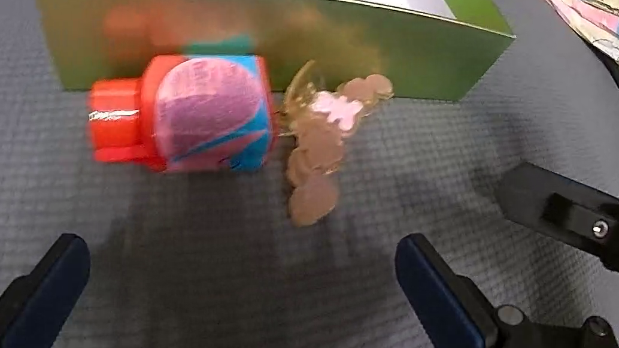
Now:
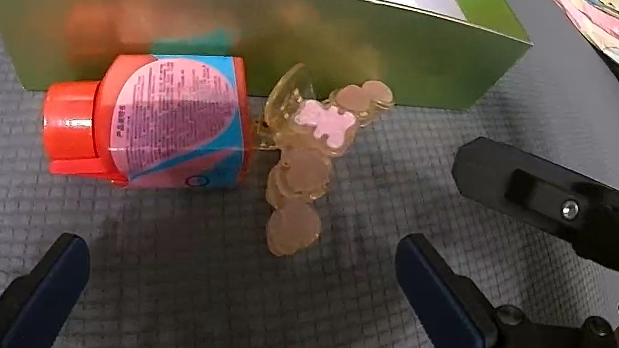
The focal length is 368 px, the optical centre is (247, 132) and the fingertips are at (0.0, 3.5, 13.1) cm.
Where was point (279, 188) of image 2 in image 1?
[301, 166]
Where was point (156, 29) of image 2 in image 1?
[186, 33]
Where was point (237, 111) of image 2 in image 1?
[263, 101]
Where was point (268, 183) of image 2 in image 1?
[288, 164]
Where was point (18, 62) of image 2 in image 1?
[61, 63]
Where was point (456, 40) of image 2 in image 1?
[446, 36]
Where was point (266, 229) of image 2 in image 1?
[288, 204]
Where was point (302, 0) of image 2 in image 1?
[310, 6]
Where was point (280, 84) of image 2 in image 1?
[297, 78]
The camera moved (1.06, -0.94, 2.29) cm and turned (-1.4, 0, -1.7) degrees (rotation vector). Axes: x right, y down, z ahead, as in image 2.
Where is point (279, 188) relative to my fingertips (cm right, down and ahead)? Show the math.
In image 1: (301, 166)
Lens distortion: small
Without the rotation = (301, 166) rotated by (1.4, 0, 1.7) degrees = (300, 159)
Shift in y = 159 - 188 = -29 px
Pixels from centre = 159 - 132 = 27 px
Depth = (focal length * move down - pixels from centre * move ahead) / shift = (368 * (-0.94) - 27 * 2.29) / (-29) = (-345.92 - 61.83) / (-29) = -407.75 / (-29) = 14.1 cm
Right of the camera = (x - centre x) * depth / focal length = (279 - 247) * 14.1 / 368 = 1.2 cm
Down from the camera = (y - centre y) * depth / focal length = (188 - 132) * 14.1 / 368 = 2.1 cm
Offset = (right, down, depth) - fingertips = (1.2, 2.1, 14.1) - (0.0, 3.5, 13.1) = (1.2, -1.4, 1.0) cm
Between the fingers? maybe
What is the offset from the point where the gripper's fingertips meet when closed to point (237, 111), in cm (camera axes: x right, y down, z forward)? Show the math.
In image 1: (263, 101)
Lens distortion: small
Without the rotation = (263, 101) rotated by (1.4, 0, 1.7) degrees = (264, 92)
Shift in x = 264 - 237 = 27 px
Pixels from centre = 264 - 247 = 17 px
Depth = (focal length * move right - pixels from centre * move ahead) / shift = (368 * 1.06 - 17 * 2.29) / 27 = (390.08 - 38.93) / 27 = 351.15 / 27 = 13.0 cm
Right of the camera = (x - centre x) * depth / focal length = (237 - 247) * 13.0 / 368 = -0.4 cm
Down from the camera = (y - centre y) * depth / focal length = (111 - 132) * 13.0 / 368 = -0.7 cm
Offset = (right, down, depth) - fingertips = (-0.4, -0.7, 13.0) - (0.0, 3.5, 13.1) = (-0.4, -4.2, -0.1) cm
Between the fingers? no
